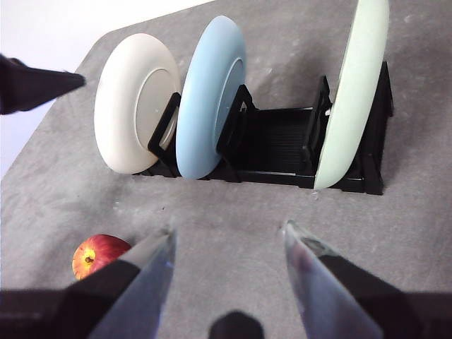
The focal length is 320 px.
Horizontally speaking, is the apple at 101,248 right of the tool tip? No.
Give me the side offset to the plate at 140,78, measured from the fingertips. Left by 11.7 cm.
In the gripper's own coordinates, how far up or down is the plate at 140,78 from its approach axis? Up by 3.2 cm.
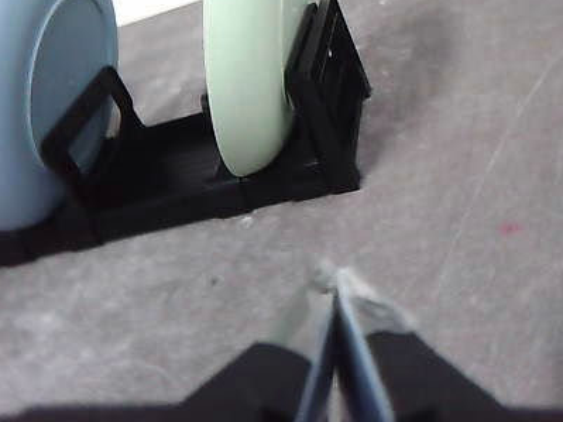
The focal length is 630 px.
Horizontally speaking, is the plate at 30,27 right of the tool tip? No.
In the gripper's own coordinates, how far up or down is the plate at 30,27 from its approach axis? Up by 1.4 cm.
